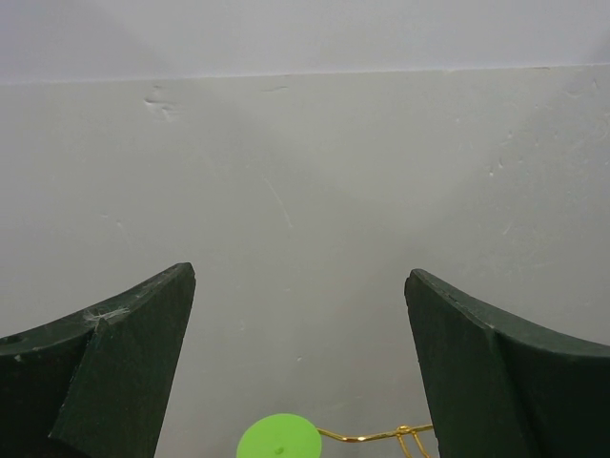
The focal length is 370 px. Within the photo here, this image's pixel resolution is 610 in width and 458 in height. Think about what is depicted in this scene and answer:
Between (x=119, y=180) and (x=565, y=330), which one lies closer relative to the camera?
(x=119, y=180)

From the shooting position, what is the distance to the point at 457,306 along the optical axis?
0.101m

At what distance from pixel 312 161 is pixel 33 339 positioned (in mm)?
371

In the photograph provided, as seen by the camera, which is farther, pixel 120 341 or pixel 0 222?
pixel 0 222

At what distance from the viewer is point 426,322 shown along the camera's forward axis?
0.125 m

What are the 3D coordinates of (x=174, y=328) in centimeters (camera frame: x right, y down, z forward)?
(-4.5, 3.3, 12.7)

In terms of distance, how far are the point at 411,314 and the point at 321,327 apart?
1.161 ft

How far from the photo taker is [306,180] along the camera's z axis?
43.1cm

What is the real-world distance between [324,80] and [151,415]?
37.3 centimetres

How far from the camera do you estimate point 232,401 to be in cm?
49.3

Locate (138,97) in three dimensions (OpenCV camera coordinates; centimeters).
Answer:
(-17.1, -13.7, 38.1)

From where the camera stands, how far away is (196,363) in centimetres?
47.0

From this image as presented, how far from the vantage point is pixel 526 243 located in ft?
1.618

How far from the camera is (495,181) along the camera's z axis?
46.3cm

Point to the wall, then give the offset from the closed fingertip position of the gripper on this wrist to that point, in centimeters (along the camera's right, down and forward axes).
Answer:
(300, 363), offset (-0.4, 15.8, 34.4)

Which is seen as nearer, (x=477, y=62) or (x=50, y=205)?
(x=50, y=205)

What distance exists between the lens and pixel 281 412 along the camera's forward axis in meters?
0.509

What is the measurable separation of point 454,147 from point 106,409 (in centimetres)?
44.7
